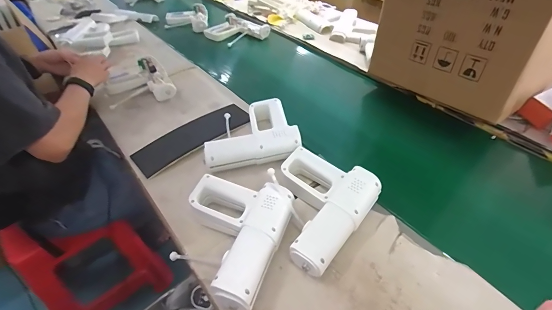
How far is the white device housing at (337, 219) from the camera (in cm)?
56.5
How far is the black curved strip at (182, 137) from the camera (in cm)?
76.2
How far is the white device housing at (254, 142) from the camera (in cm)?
71.8
